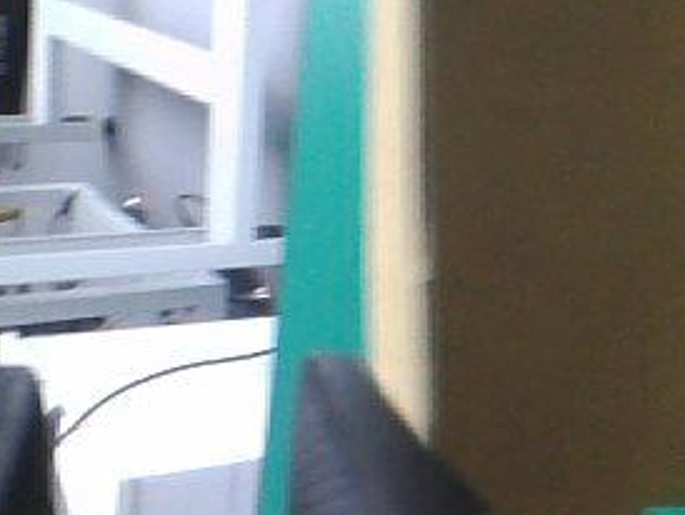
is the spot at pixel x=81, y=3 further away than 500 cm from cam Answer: No
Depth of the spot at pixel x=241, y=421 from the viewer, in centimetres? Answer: It's about 163.6 cm away.
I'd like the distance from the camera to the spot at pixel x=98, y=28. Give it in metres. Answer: Roughly 2.561 m from the viewpoint.
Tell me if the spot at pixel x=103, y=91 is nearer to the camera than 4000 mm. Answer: Yes
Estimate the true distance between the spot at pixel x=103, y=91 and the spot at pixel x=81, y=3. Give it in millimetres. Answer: The distance is about 217 mm.
